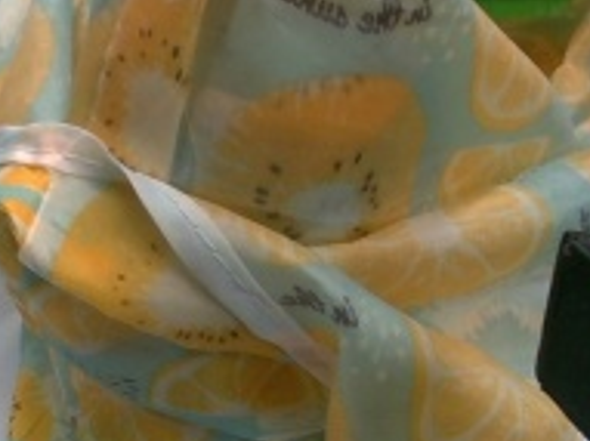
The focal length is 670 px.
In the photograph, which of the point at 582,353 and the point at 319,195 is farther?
the point at 319,195

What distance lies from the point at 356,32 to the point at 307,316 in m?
0.047

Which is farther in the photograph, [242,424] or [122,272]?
[242,424]

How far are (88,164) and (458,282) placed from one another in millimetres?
75

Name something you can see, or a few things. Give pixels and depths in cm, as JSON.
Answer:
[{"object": "bag", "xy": [307, 248], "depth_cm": 12.1}]

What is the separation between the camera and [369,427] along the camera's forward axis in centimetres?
12.2

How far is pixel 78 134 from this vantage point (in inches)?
4.48

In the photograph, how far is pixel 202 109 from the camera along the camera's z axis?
0.107 m

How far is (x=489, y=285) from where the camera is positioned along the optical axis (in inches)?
5.73

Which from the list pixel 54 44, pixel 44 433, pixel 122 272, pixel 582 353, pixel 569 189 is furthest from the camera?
pixel 44 433

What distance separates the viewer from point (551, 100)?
6.19 inches

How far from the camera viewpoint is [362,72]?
0.364ft

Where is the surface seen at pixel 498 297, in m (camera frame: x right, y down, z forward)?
(0.041, 0.016, 0.149)

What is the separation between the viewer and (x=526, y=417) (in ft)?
0.440

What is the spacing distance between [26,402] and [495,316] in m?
0.126

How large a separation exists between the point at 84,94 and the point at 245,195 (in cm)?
3.5

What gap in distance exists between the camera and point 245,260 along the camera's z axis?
113 mm

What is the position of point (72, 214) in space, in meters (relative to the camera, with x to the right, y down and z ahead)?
(-0.038, -0.001, 0.111)
